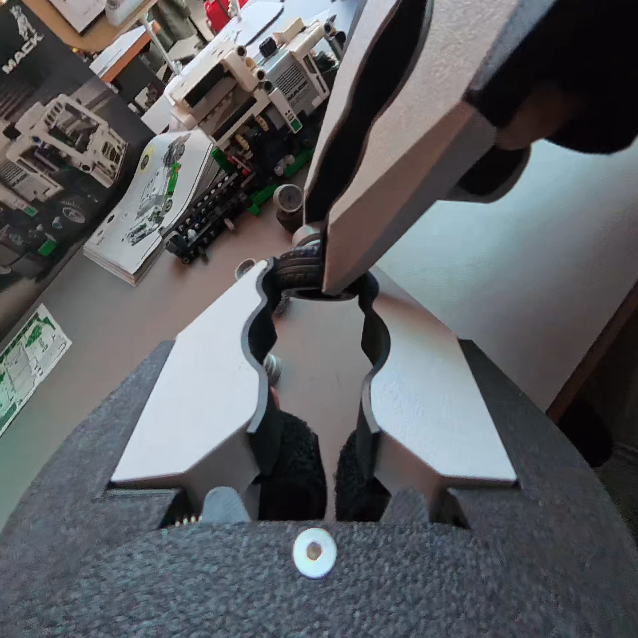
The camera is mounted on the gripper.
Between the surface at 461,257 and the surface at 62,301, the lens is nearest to the surface at 461,257.
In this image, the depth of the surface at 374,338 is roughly 103 millimeters.
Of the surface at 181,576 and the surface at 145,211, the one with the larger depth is the surface at 145,211.
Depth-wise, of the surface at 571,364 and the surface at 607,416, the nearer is the surface at 571,364.
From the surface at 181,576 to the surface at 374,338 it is 70 millimeters.
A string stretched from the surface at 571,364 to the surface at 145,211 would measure 417 millimeters.
